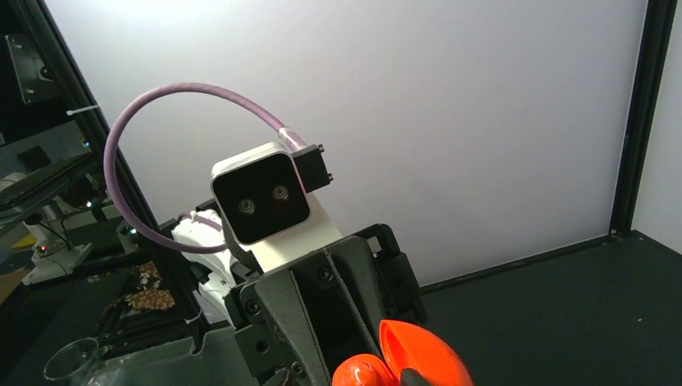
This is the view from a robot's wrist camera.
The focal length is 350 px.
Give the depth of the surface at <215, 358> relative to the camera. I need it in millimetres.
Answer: 711
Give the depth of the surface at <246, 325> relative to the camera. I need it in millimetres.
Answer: 187
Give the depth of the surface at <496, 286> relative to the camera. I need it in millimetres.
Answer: 736
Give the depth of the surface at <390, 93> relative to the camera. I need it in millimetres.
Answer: 649
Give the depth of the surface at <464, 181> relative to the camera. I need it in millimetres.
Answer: 749
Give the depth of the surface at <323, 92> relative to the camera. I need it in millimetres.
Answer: 631
